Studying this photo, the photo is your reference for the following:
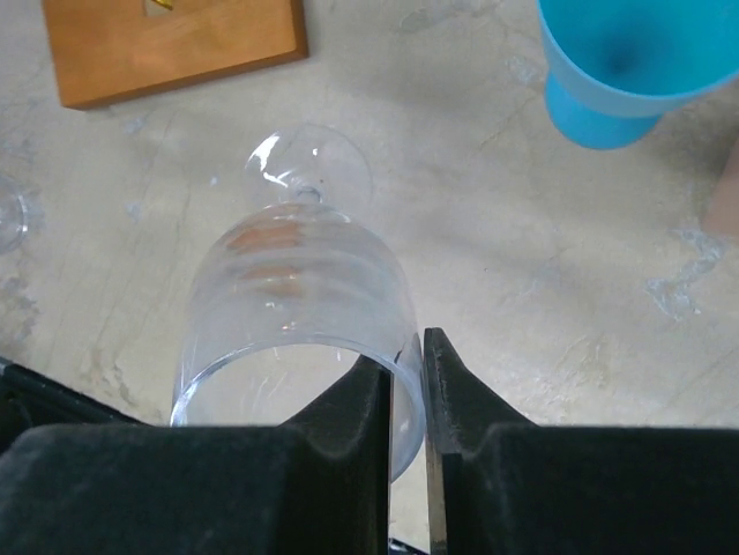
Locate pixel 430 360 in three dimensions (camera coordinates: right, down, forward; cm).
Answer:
(1.4, 1.9, 11.3)

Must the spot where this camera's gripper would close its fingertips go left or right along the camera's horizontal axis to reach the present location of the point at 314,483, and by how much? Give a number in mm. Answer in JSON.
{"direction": "left", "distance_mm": 16}

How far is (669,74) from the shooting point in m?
0.22

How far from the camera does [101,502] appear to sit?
0.108ft

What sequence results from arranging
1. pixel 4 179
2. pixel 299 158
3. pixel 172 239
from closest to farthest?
pixel 299 158, pixel 172 239, pixel 4 179

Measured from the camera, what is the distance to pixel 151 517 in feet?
0.11

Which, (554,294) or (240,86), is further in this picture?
(240,86)

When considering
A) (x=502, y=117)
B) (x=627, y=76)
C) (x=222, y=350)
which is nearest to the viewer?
(x=222, y=350)

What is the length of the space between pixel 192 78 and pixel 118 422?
0.31 meters

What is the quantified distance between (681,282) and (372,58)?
0.835ft

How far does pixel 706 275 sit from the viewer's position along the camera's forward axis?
0.29 metres

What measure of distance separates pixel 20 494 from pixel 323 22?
380mm

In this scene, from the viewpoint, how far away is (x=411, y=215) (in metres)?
0.35

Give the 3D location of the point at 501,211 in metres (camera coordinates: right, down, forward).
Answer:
(0.089, -0.045, 0.333)

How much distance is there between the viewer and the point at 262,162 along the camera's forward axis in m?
0.39

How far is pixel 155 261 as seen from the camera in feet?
1.43

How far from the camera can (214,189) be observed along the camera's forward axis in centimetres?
40.8

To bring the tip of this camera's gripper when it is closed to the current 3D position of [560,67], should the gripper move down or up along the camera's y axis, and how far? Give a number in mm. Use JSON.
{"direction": "up", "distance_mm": 93}

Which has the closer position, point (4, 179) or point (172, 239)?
point (172, 239)

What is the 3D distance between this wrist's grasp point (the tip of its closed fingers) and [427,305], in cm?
21.1

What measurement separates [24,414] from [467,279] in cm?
43.0

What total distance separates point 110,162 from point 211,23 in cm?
15.1

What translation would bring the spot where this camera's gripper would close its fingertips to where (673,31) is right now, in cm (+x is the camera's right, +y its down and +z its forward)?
(12.6, -12.9, 6.7)

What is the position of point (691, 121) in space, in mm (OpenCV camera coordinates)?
(195, -95, 288)

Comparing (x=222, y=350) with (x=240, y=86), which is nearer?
(x=222, y=350)

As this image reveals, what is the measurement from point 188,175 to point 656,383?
378 mm

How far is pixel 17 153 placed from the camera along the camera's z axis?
474 mm
